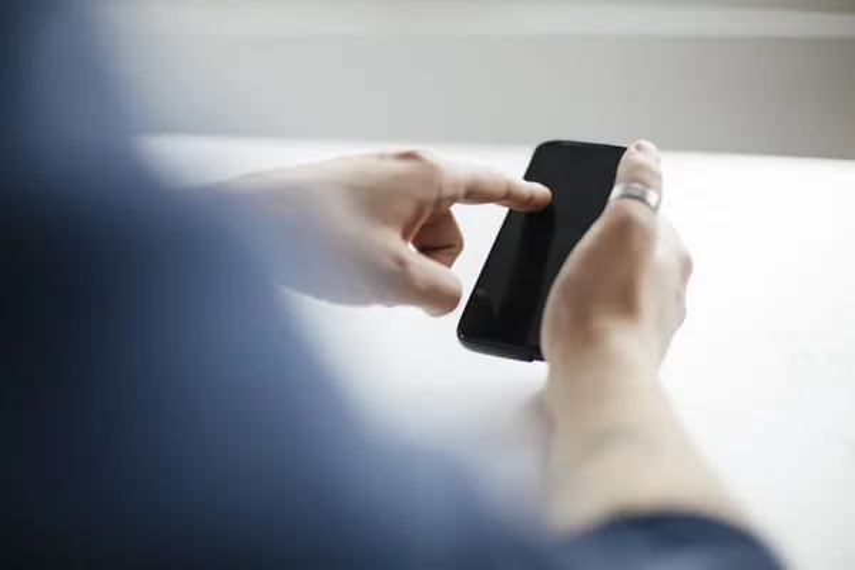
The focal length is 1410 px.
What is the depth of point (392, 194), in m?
0.603
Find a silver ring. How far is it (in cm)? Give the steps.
Location: (637, 194)
Endpoints: (612, 188), (661, 200)
Apparent span = √((661 - 612)² + (200 - 188)²) = 50 px
Real span ≈ 2.2 cm
Distance = focal length · real span / apparent span = 1410 · 2.2 / 50 = 62.0 cm
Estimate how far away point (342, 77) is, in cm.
79.2
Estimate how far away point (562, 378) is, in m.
0.558
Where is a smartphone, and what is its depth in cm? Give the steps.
Location: (537, 250)
Endpoints: (483, 352), (592, 144)
Apparent span = √((592 - 483)² + (352 - 144)²) = 235 px
Real span ≈ 11.0 cm
Distance = focal length · real span / apparent span = 1410 · 11.0 / 235 = 66.0 cm
